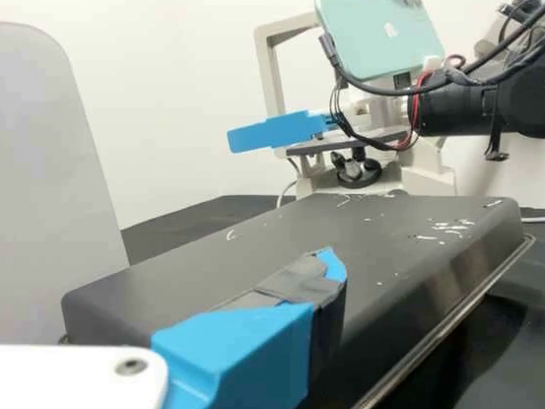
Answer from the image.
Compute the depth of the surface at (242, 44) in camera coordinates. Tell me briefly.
Maybe 1.024 m.
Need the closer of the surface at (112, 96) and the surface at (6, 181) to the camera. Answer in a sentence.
The surface at (6, 181) is the nearer one.
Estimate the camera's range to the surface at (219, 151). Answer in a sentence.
That's 1.175 m.
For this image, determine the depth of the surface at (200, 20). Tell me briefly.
Looks like 1.093 m.
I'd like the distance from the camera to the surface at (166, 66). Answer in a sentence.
It's 1.107 m away.
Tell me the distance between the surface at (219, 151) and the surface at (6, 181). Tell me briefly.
Approximately 0.835 m.
